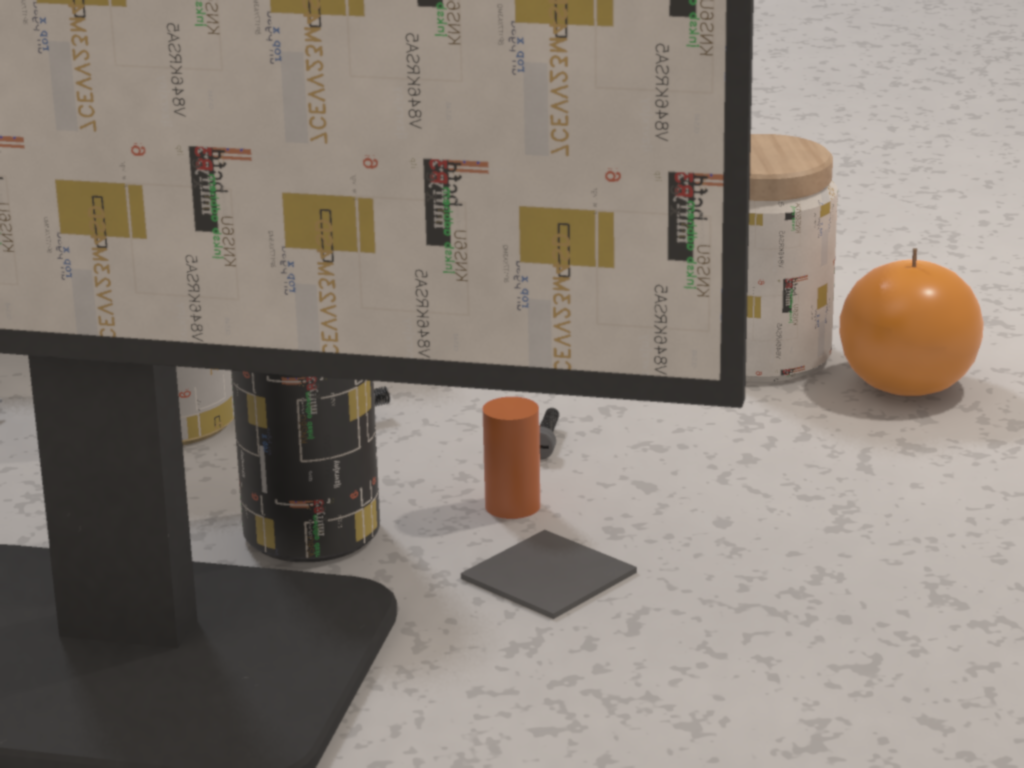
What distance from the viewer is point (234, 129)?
916 millimetres

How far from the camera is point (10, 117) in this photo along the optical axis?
3.068ft

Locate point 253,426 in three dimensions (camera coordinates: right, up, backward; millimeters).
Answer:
(-119, -20, -1098)

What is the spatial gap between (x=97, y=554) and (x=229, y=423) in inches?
9.98

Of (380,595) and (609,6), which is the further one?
(380,595)

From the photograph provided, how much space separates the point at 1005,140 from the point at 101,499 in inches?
34.50

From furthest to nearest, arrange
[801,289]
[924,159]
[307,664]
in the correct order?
[924,159], [801,289], [307,664]

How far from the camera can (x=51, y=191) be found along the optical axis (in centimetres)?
94.4

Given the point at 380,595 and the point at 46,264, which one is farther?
the point at 380,595

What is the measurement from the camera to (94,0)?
907mm

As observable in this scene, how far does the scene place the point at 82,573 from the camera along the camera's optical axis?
3.369 feet

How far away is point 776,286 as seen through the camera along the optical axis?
1.274 meters

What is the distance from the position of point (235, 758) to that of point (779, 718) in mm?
225

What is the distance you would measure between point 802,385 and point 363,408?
0.299 meters

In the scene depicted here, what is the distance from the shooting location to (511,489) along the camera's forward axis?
1.153 metres

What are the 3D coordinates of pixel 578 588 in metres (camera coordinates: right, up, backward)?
(0.030, -0.093, -1.088)

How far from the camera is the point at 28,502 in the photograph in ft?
3.892

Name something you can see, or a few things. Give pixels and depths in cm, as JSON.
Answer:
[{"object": "tile", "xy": [548, 573], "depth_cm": 110.1}, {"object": "cylinder", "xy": [511, 457], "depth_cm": 114.6}]
